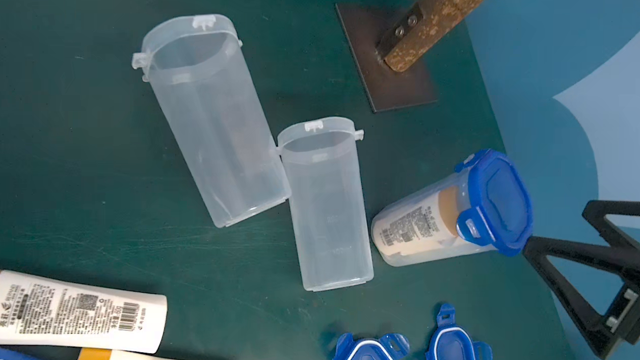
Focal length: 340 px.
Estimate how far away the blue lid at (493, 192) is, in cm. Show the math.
Physical size ≈ 8.2 cm
Endpoints: (492, 150), (496, 248)
Size in the image = √((496 - 492)² + (248 - 150)²) = 98 px
Distance = focal length · physical size / size in the image = 340 · 8.2 / 98 = 28.4 cm
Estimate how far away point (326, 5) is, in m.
0.429
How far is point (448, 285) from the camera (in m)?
0.457
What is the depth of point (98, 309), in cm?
22.8
